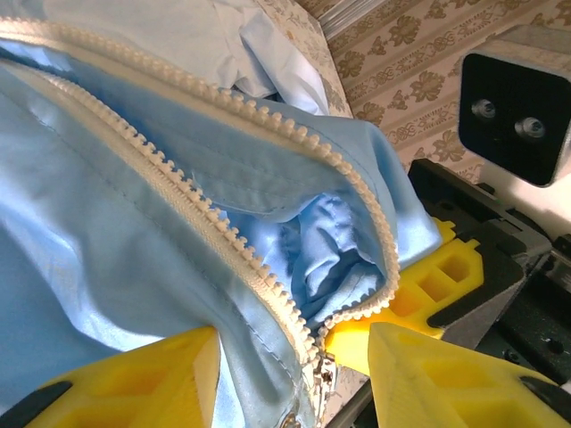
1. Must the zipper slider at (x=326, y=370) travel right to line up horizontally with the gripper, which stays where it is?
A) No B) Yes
A)
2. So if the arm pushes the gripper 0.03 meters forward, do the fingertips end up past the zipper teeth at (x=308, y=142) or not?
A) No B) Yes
B)
